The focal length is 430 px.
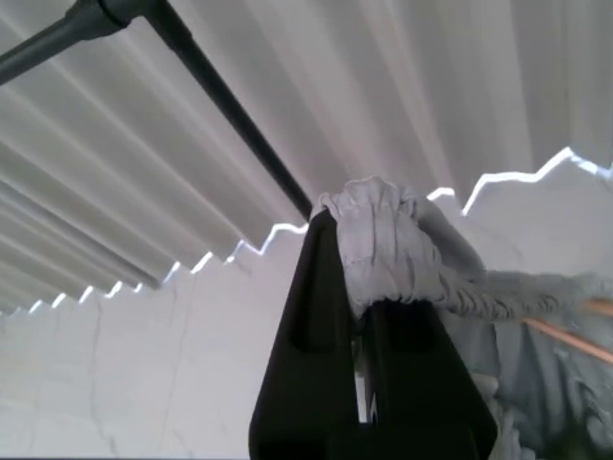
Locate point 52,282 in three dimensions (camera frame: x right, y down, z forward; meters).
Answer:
(-1.198, 0.249, 1.985)

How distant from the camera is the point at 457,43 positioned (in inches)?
40.19

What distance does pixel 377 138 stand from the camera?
4.184 feet

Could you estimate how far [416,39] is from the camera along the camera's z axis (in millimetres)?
1010

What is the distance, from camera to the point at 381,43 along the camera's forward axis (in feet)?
3.387

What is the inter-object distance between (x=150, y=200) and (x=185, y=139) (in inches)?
12.69

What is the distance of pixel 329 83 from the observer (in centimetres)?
113.3

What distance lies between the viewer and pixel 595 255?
3.721 ft

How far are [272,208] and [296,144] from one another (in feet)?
1.152

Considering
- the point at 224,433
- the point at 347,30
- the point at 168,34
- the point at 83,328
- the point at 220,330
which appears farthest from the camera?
the point at 83,328

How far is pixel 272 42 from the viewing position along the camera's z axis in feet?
3.443

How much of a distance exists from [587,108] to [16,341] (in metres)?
2.674

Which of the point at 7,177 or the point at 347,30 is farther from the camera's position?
the point at 7,177

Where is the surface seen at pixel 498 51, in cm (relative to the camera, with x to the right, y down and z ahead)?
(47.1, -43.8, 102.3)

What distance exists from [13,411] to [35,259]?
72.9 cm

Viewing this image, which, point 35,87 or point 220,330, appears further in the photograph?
point 220,330

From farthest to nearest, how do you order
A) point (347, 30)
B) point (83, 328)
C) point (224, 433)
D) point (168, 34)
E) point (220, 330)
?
point (83, 328)
point (220, 330)
point (224, 433)
point (347, 30)
point (168, 34)

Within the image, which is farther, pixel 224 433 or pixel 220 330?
pixel 220 330

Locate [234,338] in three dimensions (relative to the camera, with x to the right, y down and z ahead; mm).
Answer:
(-263, 400, 1552)

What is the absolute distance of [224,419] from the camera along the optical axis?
1404 mm

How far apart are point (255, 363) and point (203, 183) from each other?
2.105 feet

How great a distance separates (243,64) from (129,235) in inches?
36.68

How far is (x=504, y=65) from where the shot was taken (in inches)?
41.25
